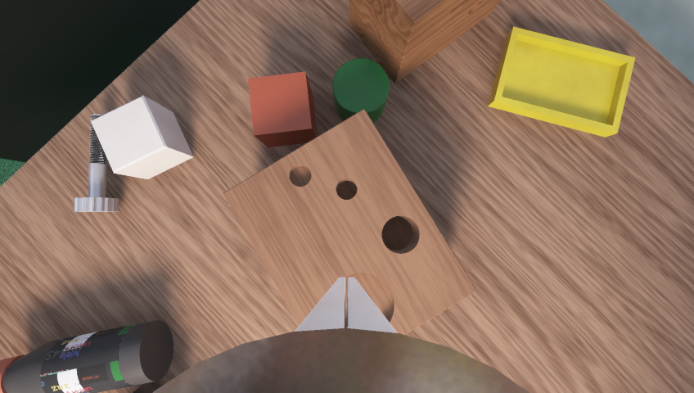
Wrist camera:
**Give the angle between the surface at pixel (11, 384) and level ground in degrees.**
19

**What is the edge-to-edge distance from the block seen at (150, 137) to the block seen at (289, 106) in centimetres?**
6.3

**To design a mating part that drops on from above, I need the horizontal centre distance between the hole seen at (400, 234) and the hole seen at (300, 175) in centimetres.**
7.2

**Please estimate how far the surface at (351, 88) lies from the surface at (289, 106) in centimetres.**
4.7

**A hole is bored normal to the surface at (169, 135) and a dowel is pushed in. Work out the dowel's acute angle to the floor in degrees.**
0

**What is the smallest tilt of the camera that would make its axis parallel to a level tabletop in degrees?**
86

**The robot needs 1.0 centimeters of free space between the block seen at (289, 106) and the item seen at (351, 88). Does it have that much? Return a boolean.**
True

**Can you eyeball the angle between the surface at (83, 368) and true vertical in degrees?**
83

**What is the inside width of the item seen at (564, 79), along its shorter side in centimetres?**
5.3

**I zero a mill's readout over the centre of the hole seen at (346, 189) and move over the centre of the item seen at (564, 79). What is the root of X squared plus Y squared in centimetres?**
19.6

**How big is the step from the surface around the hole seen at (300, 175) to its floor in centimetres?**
0.6

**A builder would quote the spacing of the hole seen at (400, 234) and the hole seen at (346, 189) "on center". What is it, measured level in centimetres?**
4.3

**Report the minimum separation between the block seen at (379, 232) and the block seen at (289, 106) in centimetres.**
1.5

